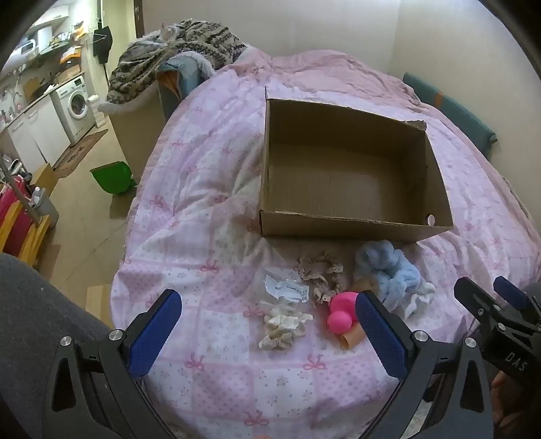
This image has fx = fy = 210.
> Please report the distance between the lens and the empty cardboard box near (351, 175). Use centimeters.
Around 35 cm.
> Please report the distance between the lens and the point at (359, 252). Use centimeters.
Around 26 cm.
> Please report the distance between the lens and the green bin near (113, 177). Use centimeters.
Around 88 cm.
> Please report the distance between the lens and the fluffy blue cloth near (389, 270). Use centimeters.
Around 23 cm.
> Please report the distance between the lens and the pink rubber toy near (341, 310). Use centimeters.
Around 21 cm.
> Please report the distance between the lens and the point at (146, 243). Use centimeters.
Around 27 cm.
> If I'm looking through this camera, how far away is the point at (417, 174) (centimeters)?
Around 30 cm.
